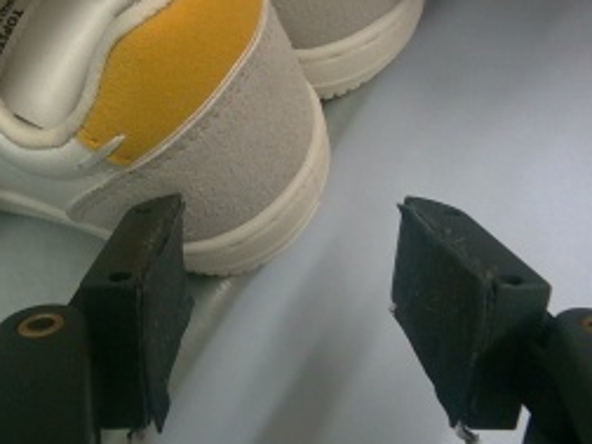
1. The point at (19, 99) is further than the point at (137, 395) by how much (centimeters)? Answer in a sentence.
The difference in camera distance, the point at (19, 99) minus the point at (137, 395), is 2.6 cm.
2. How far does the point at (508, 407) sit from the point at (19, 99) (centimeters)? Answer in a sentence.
The distance of the point at (19, 99) from the point at (508, 407) is about 10.0 cm.
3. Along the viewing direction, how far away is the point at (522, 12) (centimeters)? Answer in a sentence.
The distance between the lens and the point at (522, 12) is 17.1 cm.
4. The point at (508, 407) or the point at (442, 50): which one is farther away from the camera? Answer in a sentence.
Looking at the point at (508, 407) and the point at (442, 50), the one further back is the point at (442, 50).
